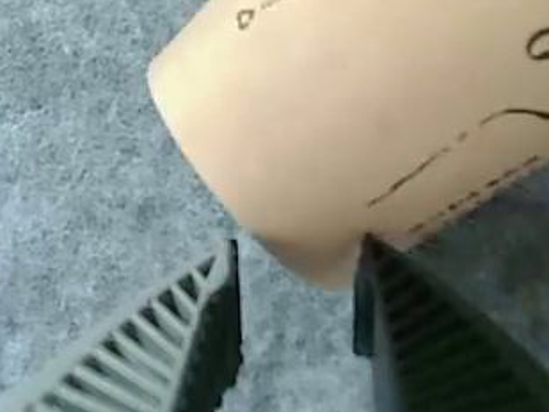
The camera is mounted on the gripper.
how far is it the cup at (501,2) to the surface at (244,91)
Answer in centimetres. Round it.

4 cm

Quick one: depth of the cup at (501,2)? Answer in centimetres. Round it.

11 cm

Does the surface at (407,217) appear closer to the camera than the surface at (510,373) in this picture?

No

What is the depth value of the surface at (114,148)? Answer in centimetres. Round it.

18 cm

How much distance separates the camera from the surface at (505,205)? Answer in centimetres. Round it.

15 cm

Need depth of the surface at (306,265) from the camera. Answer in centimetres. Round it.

13 cm

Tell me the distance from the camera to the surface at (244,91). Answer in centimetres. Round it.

12 cm

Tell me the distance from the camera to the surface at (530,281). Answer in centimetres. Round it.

15 cm

